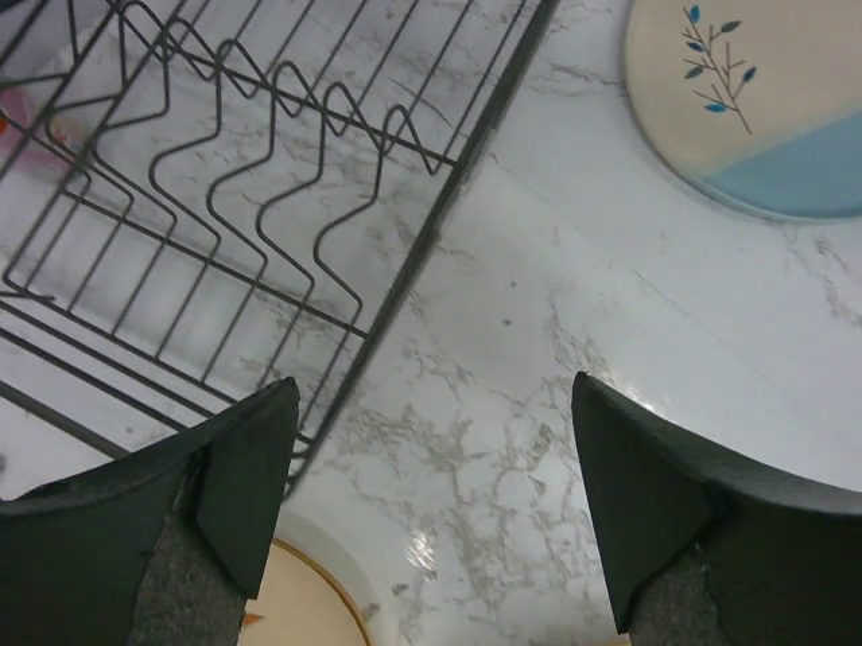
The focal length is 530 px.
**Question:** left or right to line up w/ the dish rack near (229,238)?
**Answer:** left

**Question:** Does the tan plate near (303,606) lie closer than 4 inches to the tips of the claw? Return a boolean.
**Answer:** false

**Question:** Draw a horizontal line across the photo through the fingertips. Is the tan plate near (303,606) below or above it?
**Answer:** below

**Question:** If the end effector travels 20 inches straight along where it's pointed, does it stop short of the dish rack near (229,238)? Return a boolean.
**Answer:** false

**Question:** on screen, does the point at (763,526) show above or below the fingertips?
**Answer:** below

